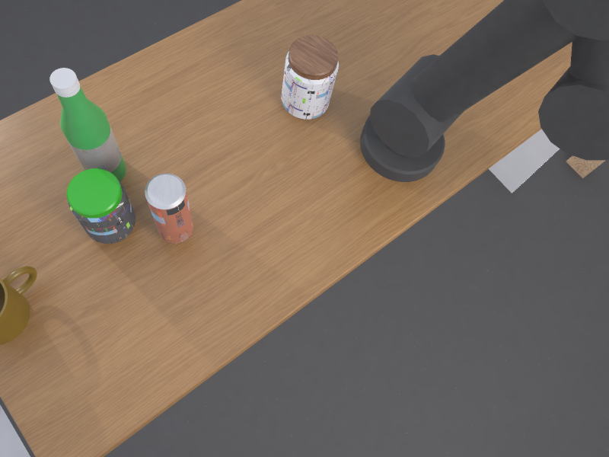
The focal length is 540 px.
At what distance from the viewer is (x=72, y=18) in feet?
6.867

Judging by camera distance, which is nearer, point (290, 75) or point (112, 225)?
point (112, 225)

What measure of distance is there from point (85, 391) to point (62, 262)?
0.190 meters

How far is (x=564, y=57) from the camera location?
41.52 inches

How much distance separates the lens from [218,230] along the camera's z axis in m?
0.840

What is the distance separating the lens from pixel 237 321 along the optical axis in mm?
791

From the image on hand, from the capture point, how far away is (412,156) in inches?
32.62

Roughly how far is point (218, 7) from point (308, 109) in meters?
1.512

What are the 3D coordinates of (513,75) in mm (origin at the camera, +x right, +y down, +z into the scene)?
(246, -180, 638)

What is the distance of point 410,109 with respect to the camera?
0.757 metres

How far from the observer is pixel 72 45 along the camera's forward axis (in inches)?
80.60

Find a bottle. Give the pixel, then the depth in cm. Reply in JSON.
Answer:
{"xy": [86, 126], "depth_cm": 70.5}

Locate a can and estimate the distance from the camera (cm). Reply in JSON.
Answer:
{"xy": [170, 207], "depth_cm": 70.5}

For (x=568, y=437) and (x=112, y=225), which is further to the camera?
(x=568, y=437)

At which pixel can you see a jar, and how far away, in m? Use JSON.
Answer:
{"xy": [309, 76], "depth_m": 0.828}

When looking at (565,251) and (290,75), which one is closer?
(290,75)

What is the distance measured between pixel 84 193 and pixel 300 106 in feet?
1.207

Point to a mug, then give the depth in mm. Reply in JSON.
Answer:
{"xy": [14, 305], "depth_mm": 710}

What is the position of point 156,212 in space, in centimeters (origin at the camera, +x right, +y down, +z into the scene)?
(-19.6, -2.2, 71.9)

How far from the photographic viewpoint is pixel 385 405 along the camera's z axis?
1.680 meters

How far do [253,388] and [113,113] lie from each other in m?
1.030
